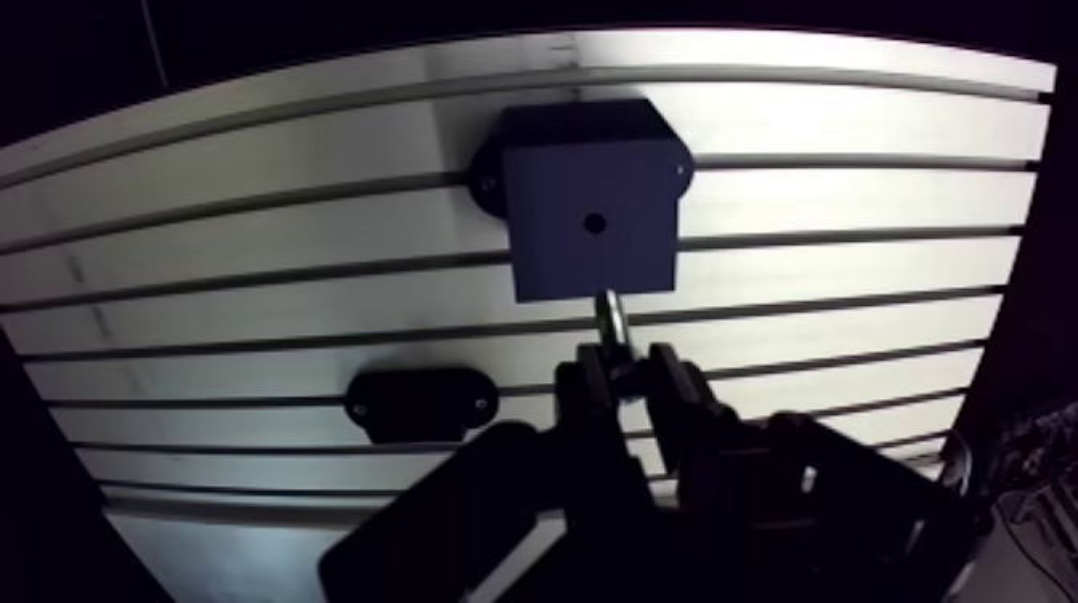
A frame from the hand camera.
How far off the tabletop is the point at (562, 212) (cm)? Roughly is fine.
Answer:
~7 centimeters
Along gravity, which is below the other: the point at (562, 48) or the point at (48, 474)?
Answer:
the point at (562, 48)
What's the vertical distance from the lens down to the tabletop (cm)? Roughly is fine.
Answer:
~31 centimeters
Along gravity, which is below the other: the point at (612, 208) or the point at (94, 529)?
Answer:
the point at (94, 529)
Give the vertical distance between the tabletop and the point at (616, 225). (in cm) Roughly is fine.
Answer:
~7 centimeters
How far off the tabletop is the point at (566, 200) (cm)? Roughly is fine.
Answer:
~7 centimeters
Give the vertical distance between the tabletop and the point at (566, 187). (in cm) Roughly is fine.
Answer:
~7 centimeters
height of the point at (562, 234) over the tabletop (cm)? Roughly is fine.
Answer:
~7 centimeters
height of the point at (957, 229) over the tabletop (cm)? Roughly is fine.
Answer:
~0 centimeters
